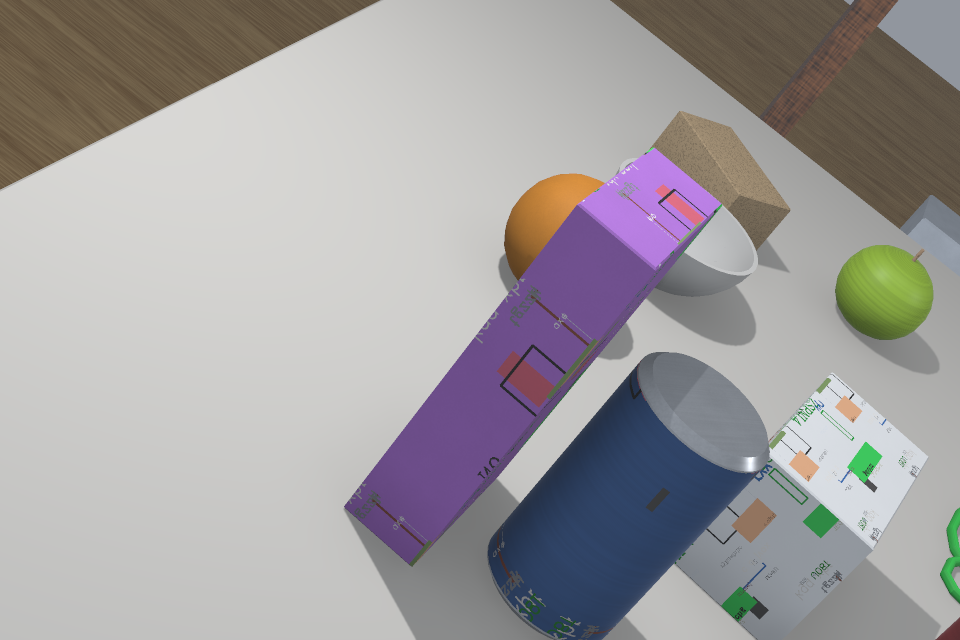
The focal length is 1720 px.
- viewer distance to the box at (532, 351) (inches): 26
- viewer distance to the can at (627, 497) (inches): 27
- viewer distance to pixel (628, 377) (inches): 28
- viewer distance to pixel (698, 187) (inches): 28
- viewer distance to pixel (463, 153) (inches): 41
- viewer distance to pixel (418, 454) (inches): 28
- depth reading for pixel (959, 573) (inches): 39
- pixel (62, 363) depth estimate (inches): 27
